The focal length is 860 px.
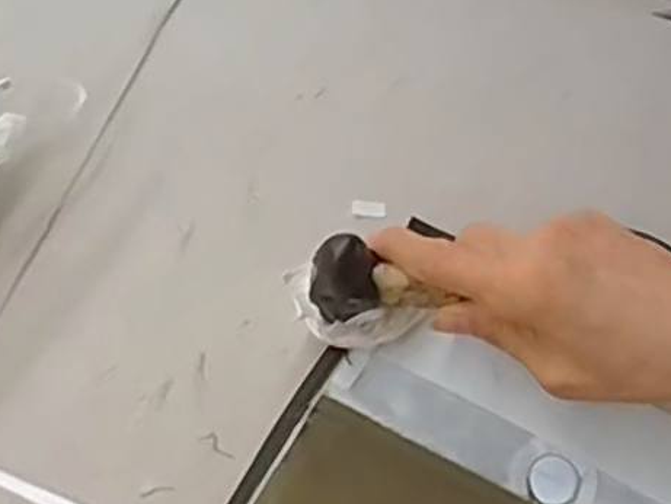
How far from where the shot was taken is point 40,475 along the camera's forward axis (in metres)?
0.40

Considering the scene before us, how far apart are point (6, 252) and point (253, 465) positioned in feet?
0.51

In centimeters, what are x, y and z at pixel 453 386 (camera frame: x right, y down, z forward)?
(5.3, 5.9, 38.8)

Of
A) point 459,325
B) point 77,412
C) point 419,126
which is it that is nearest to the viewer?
point 459,325

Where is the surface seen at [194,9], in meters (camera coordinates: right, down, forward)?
(-0.081, -0.141, 0.499)

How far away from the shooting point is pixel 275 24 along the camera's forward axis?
1.616 feet

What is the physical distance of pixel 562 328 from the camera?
32.3cm

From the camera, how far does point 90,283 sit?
42.8 cm

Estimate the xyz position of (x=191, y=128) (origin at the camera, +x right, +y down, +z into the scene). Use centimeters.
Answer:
(-7.5, -6.6, 46.3)

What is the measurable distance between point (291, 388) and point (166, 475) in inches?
2.45

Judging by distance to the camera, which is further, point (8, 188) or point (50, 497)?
point (8, 188)

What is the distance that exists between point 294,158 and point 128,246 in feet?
0.30

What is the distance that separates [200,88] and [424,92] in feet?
0.40

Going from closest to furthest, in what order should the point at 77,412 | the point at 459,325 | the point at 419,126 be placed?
the point at 459,325 < the point at 77,412 < the point at 419,126

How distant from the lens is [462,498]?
0.37 meters

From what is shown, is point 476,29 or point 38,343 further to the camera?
point 476,29

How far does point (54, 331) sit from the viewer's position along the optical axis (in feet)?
1.38

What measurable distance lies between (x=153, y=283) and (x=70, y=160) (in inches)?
3.13

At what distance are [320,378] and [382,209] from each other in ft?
0.30

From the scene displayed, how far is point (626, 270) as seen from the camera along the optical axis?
321mm

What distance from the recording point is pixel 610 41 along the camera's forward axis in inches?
18.89

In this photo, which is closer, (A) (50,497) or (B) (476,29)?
(A) (50,497)

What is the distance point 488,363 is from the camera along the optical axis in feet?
1.27
